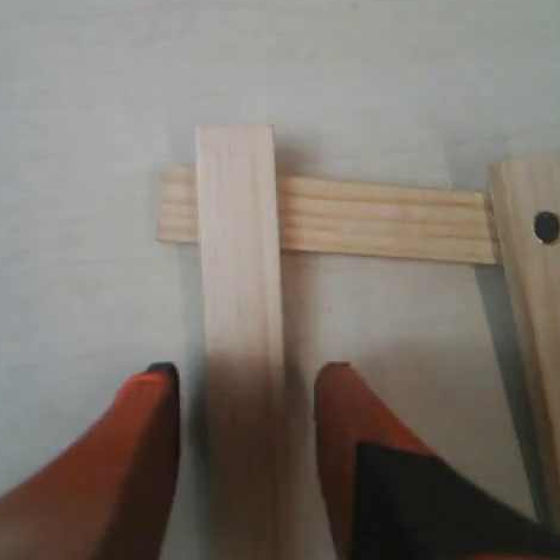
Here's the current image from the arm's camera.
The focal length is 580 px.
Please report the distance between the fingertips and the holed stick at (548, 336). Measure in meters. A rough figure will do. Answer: 0.07 meters
